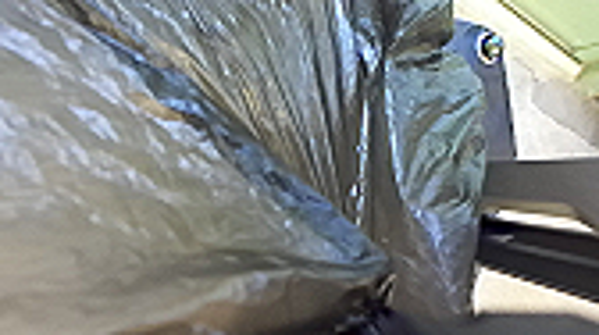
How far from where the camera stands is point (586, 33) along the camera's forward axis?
3.690ft

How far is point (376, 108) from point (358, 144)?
18 mm

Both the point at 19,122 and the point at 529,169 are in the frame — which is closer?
the point at 19,122

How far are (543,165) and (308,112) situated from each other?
14.2 centimetres

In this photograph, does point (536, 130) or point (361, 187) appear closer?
point (361, 187)

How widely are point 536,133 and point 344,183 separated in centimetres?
123.3

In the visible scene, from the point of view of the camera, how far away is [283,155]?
0.13 m

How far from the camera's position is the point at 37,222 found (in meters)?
0.11

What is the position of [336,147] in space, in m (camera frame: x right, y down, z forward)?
(0.016, -0.009, 0.140)

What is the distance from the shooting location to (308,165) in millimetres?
134

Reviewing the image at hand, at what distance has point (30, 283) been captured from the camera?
104 mm

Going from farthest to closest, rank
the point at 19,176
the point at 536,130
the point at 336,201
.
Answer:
the point at 536,130, the point at 336,201, the point at 19,176

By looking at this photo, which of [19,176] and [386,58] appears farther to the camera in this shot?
[386,58]

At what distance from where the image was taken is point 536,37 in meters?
1.08

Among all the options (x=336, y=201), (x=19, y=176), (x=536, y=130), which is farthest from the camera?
(x=536, y=130)

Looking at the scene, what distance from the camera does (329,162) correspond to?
0.450 feet

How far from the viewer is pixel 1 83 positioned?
0.10 m

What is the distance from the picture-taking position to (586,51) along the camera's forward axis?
1.13 metres

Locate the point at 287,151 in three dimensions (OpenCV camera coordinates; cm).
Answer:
(-0.5, -0.7, 13.1)

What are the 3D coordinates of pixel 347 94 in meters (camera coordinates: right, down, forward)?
(0.022, -0.033, 0.145)

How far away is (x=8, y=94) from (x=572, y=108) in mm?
1498

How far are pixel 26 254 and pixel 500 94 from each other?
0.65m
